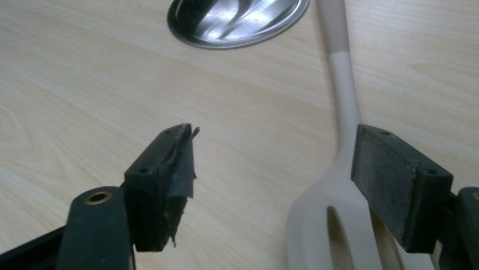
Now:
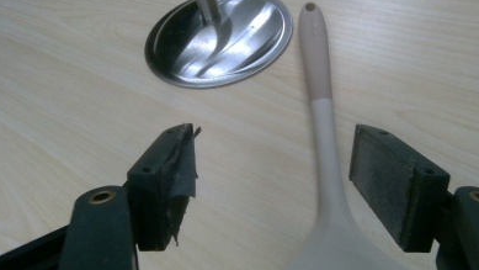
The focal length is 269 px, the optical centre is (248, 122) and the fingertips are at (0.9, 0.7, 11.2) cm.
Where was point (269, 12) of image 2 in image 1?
out of view
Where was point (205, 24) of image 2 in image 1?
out of view
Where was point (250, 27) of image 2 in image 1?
out of view
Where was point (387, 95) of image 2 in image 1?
[403, 52]
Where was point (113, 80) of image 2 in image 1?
[137, 44]
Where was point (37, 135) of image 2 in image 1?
[66, 91]
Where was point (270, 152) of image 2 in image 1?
[290, 101]
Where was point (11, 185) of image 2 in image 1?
[44, 133]
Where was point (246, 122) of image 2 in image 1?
[267, 77]
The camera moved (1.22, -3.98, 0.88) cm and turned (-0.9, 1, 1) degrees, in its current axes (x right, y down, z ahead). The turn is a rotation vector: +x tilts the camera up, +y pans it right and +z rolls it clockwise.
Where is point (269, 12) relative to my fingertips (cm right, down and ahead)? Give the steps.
In image 1: out of view, so can't triangulate
Depth ≈ 26.4 cm
Right of the camera = (x − centre x) × depth ÷ focal length = (269 − 248) × 26.4 ÷ 269 = 2.1 cm
Down from the camera = (y − centre y) × depth ÷ focal length = (12 − 122) × 26.4 ÷ 269 = -10.8 cm
From the fingertips = (right, down, depth) − fingertips = (2.1, -10.8, 26.4) − (0.9, 0.7, 11.2) = (1.2, -11.5, 15.2) cm
Between the fingers? no
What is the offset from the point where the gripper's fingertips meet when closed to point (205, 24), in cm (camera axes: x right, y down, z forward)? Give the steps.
In image 1: out of view, so can't triangulate
Depth ≈ 26.4 cm
Right of the camera ≈ -4.3 cm
Down from the camera ≈ -9.8 cm
From the fingertips = (right, down, depth) − fingertips = (-4.3, -9.8, 26.4) − (0.9, 0.7, 11.2) = (-5.2, -10.5, 15.2) cm
Between the fingers? no
